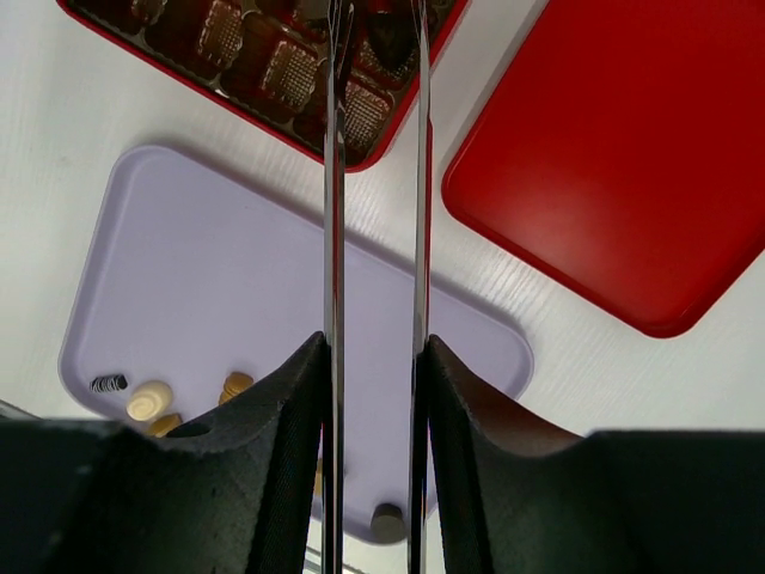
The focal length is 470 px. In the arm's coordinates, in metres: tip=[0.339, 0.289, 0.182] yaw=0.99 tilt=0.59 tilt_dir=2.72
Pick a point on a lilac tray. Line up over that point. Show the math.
Lilac tray: at (200, 286)
Going straight down, the gripper lands at: (405, 242)
Error right in the picture: about -0.144 m
Error up in the picture: about -0.036 m
Picture right, in the arm's axes = (cos(yaw), sin(yaw)) = (cos(0.99), sin(0.99)) = (0.549, 0.836)
Picture up, in the arm's axes = (-sin(yaw), cos(yaw)) = (-0.836, 0.549)
Move = error right * picture right + error up * picture up = -0.144 * (0.549, 0.836) + (-0.036) * (-0.836, 0.549) = (-0.049, -0.140) m
Target = tip + move = (0.339, 0.289) + (-0.049, -0.140) = (0.290, 0.149) m
Distance to move = sqrt((-0.049)^2 + (-0.140)^2) = 0.148 m
Lined up to begin with (within 0.02 m)? 0.148 >= 0.02, so no
